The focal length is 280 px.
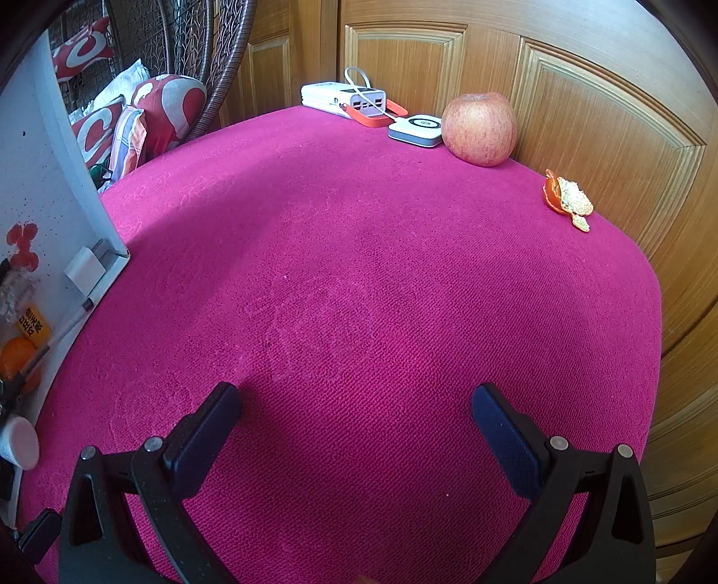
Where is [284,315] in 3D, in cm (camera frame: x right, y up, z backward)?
(-3.6, -0.6, -13.6)

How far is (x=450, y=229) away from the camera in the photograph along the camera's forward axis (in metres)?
0.176

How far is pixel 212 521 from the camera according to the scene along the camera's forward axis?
0.074m

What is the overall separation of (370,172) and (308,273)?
128 mm

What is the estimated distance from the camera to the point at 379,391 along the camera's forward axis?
0.113 m

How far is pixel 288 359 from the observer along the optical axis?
0.121 metres

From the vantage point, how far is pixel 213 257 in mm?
161

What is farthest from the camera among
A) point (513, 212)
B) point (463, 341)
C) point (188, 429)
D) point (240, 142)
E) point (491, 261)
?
point (240, 142)

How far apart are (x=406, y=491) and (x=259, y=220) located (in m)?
0.185

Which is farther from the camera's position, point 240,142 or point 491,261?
point 240,142

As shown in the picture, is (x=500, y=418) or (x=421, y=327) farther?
(x=421, y=327)

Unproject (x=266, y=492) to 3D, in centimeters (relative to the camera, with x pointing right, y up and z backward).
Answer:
(-3.5, -7.4, -8.6)

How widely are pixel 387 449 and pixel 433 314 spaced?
2.73 inches

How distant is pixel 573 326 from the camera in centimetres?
13.0

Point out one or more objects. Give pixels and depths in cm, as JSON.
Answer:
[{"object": "apple", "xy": [478, 129], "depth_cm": 20.5}, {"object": "white power bank", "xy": [342, 98], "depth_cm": 30.9}]

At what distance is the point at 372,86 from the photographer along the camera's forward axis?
1.181 feet

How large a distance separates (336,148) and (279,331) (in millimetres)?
216

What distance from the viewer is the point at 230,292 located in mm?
144
